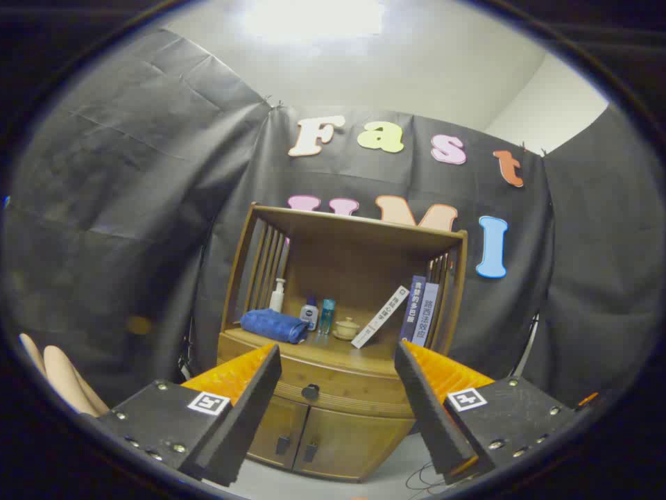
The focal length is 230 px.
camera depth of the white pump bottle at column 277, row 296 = 76.4 cm.
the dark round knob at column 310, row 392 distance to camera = 40.1 cm.
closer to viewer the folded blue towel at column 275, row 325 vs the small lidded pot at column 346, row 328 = The folded blue towel.
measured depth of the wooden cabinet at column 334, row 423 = 38.3 cm.
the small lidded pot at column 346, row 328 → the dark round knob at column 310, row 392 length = 31.3 cm.
